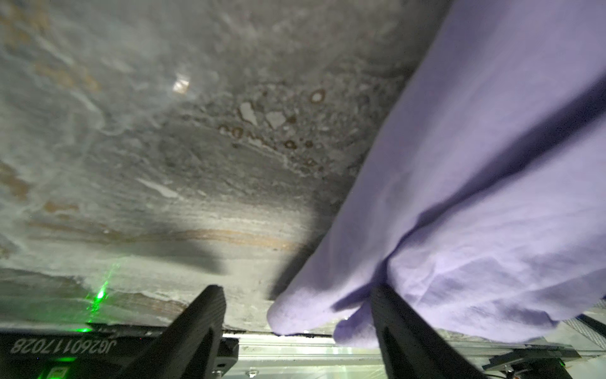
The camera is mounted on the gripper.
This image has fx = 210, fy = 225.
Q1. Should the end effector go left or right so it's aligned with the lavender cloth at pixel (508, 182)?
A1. Right.

